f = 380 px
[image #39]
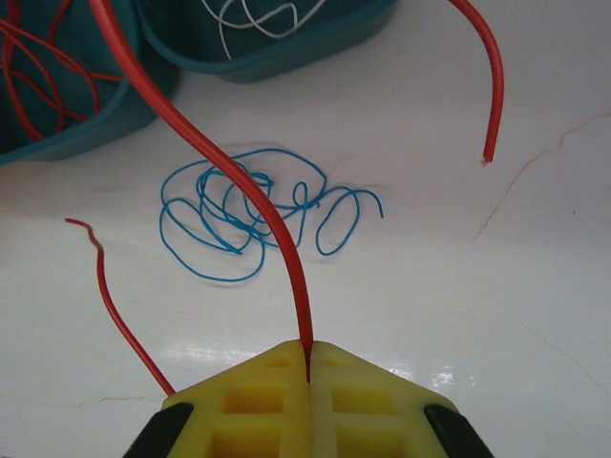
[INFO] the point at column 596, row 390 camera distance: 24.3 cm
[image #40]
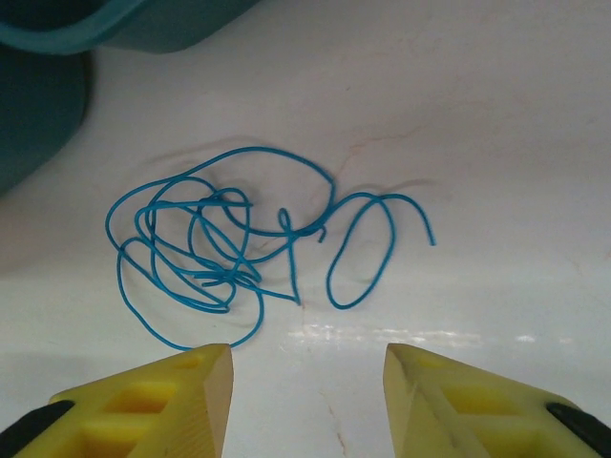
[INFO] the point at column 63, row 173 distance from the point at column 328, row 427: 19.4 cm
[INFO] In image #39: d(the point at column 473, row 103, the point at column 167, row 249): 23.6 cm
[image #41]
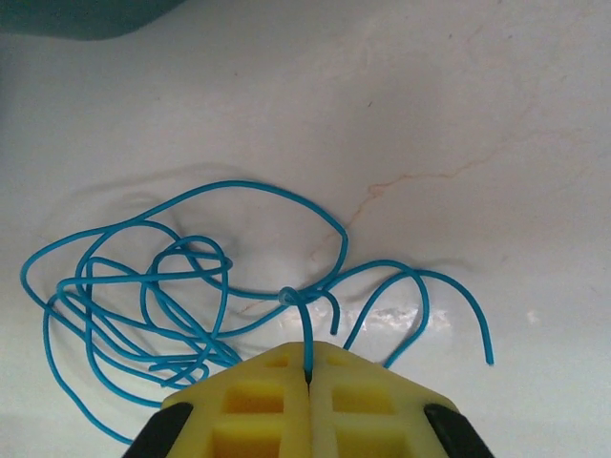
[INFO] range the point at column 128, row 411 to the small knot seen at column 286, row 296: 9.5 cm
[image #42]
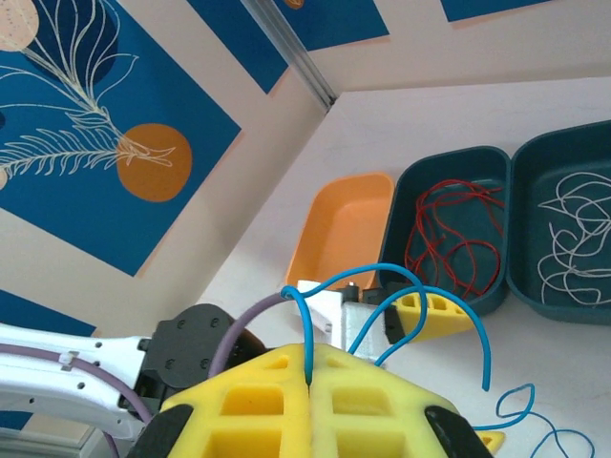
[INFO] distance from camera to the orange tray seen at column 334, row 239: 68.7 cm
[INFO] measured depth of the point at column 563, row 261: 44.2 cm
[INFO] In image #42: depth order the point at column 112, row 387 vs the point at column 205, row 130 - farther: The point at column 205, row 130
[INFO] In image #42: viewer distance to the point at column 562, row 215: 47.2 cm
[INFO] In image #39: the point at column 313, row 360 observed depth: 8.0 cm
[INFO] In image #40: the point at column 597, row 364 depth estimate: 14.7 cm
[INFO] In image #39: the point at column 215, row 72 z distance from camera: 20.0 cm
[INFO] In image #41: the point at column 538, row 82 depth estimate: 9.3 cm
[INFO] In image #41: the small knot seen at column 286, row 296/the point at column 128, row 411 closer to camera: The small knot seen at column 286, row 296
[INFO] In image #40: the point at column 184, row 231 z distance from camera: 18.7 cm
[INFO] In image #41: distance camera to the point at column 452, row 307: 11.5 cm
